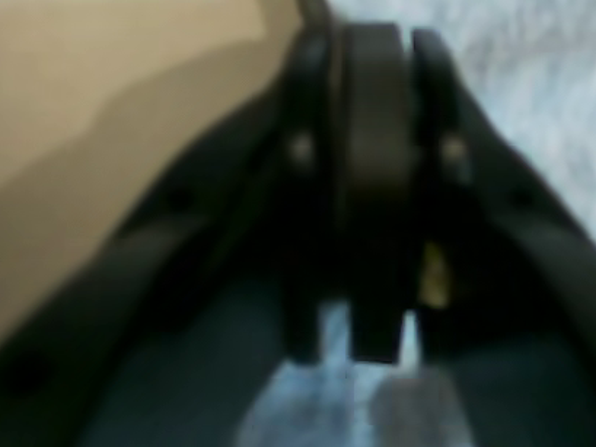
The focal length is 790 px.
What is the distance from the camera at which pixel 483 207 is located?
83 millimetres

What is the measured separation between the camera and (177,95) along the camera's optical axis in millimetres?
128

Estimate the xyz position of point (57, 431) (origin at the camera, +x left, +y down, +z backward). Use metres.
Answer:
(0.017, 0.014, -0.060)

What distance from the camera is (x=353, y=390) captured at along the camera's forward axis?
0.416 feet

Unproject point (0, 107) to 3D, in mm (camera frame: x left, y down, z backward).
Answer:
(46, -19, -127)

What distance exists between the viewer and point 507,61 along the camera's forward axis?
13.1cm

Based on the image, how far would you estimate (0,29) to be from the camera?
12.6 cm

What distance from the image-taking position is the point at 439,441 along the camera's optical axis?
12.7 cm

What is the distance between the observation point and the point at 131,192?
0.129 meters

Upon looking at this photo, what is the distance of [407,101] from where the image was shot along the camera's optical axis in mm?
100

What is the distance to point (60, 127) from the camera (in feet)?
0.420
